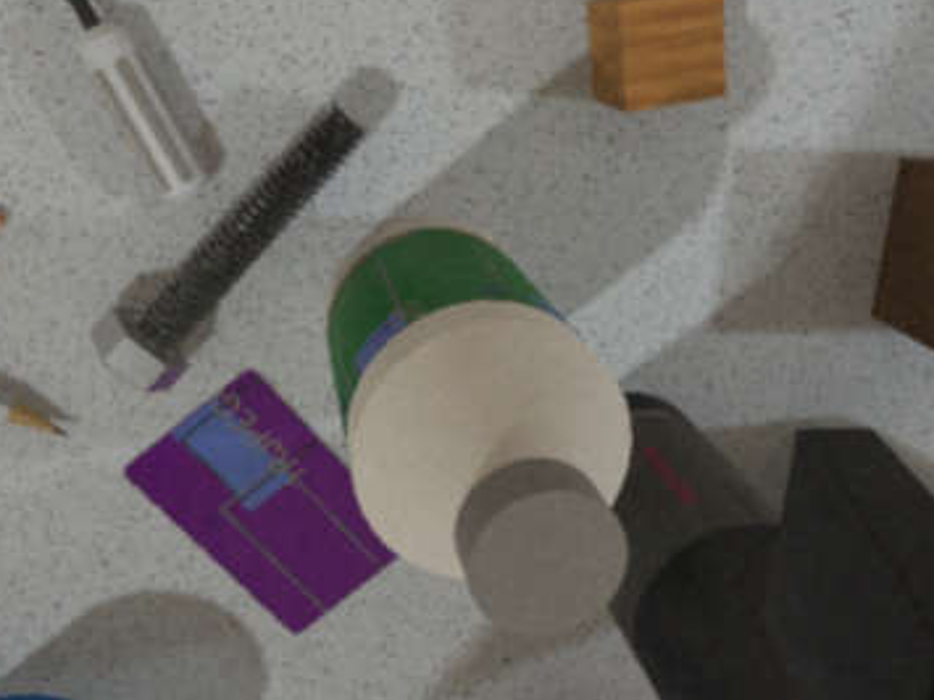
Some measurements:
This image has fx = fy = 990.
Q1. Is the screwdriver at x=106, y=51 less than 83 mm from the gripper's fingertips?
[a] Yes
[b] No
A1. b

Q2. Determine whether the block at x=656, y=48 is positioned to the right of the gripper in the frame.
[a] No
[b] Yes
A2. b

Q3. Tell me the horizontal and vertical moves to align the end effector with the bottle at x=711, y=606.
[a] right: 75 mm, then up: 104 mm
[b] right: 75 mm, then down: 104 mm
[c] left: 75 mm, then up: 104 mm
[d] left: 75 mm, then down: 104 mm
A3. b

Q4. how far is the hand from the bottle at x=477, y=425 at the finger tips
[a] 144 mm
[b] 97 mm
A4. b

